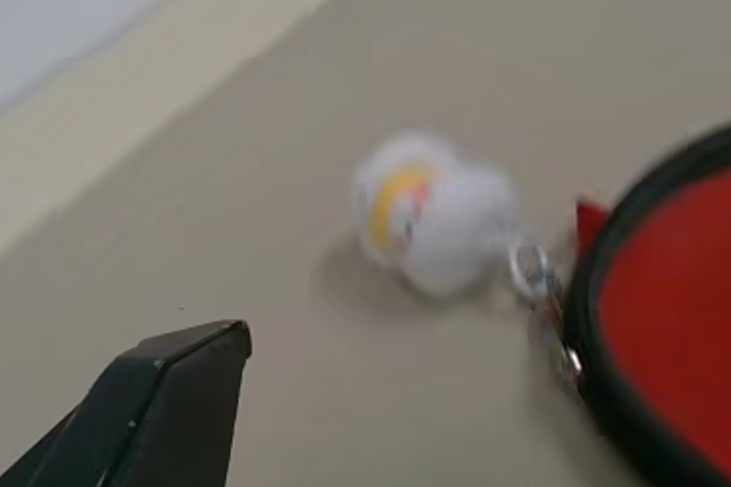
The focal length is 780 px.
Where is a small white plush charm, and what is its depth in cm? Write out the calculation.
Location: (430, 217)
Opposite edges: (394, 273), (462, 155)
Span in pixels = sqrt((462 - 394)^2 + (273 - 155)^2) = 136 px
Physical span: about 4.7 cm
Depth = focal length * physical span / span in pixels = 780 * 4.7 / 136 = 27.0 cm
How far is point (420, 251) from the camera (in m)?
0.258
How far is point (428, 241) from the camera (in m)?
0.256
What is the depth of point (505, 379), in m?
0.240
